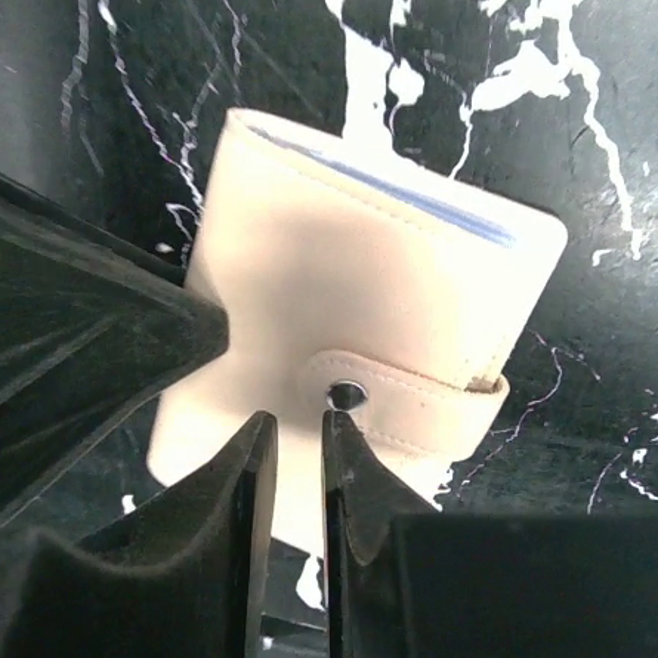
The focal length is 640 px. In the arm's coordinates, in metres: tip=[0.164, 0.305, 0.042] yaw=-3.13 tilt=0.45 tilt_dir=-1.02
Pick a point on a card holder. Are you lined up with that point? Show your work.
Card holder: at (373, 268)
Spot straight below the gripper: (308, 398)
Offset right in the image ~ 0.014 m
Offset up in the image ~ 0.035 m
Image right, in the arm's axes = (cos(yaw), sin(yaw)) = (cos(-3.13), sin(-3.13)) = (-1.000, -0.012)
Image up, in the arm's axes = (-sin(yaw), cos(yaw)) = (0.012, -1.000)
Move = offset right * image right + offset up * image up = 0.014 * (-1.000, -0.012) + 0.035 * (0.012, -1.000) = (-0.014, -0.035) m
Goal = tip + move = (0.164, 0.305) + (-0.014, -0.035) = (0.150, 0.270) m
Length of the move = sqrt((-0.014)**2 + (-0.035)**2) = 0.038 m
Lined up (within 0.02 m)? 0.038 >= 0.02, so no
